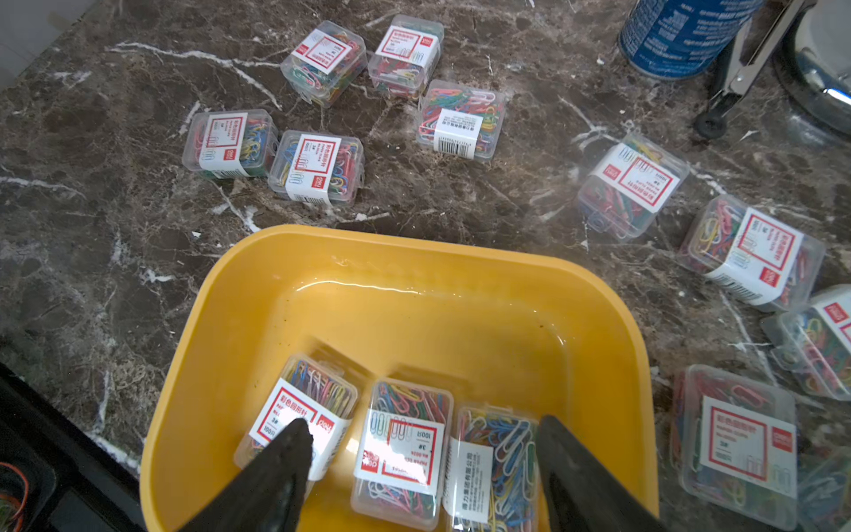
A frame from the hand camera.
Q: How far to the side of the end effector does the yellow tray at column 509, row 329 lie in millimetres? Roughly is fine. Use signs: + is right.
A: 61
Q: Up-down offset from the TCP line to the blue-labelled tin can, per the wrist camera in millimetres? Roughly is fine. Count up as positive.
A: 136
Q: How far ahead of the fingertips, in the direction they point, is the yellow tray in millimetres? Roughly is fine.
A: 112
Q: How deep is the blue-labelled tin can relative to the fingertips, in the gripper's pointing direction in millimetres? Roughly is fine.
A: 234
Q: How far must the arm move sideways so the gripper is aligned with the blue-labelled tin can in millimetres? Roughly is fine. Count right as positive.
A: 202
